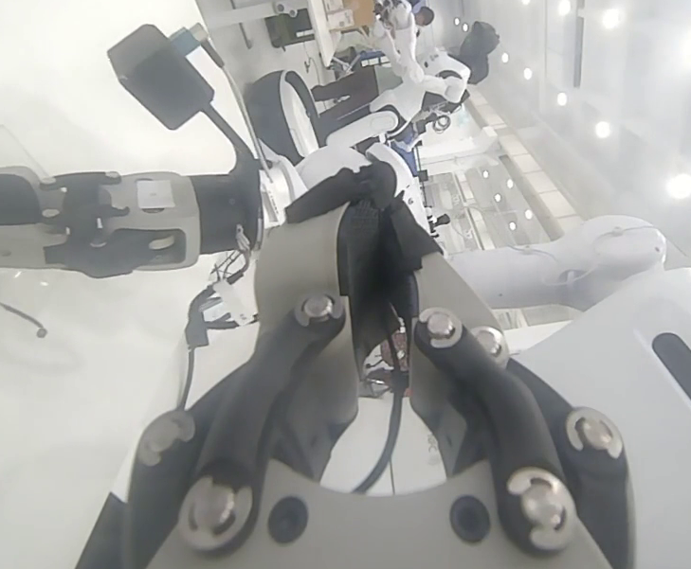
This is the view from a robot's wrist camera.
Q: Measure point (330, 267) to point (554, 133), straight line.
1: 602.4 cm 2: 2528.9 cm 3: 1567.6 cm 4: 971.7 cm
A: 1
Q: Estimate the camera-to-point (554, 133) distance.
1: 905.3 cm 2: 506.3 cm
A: 2
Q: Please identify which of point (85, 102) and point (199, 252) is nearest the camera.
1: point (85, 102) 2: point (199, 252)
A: 2
